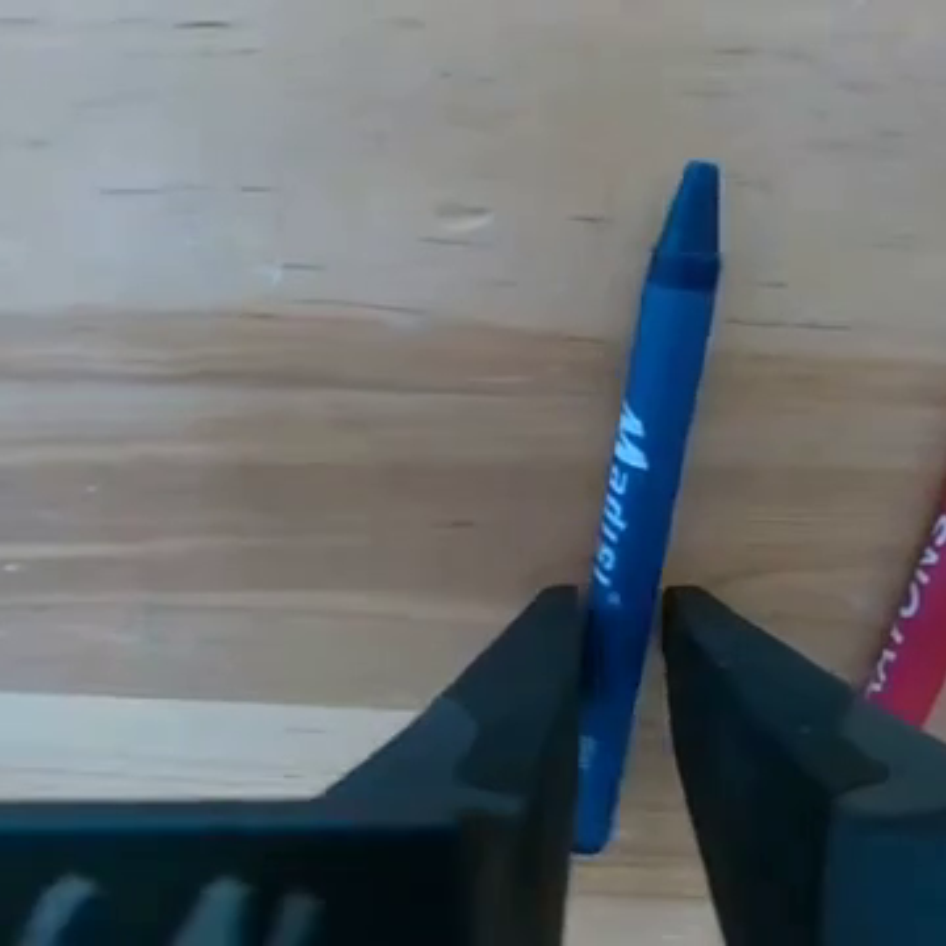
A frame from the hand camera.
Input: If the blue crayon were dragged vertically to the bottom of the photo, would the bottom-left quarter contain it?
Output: No
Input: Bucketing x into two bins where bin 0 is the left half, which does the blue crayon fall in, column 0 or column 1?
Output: Column 1
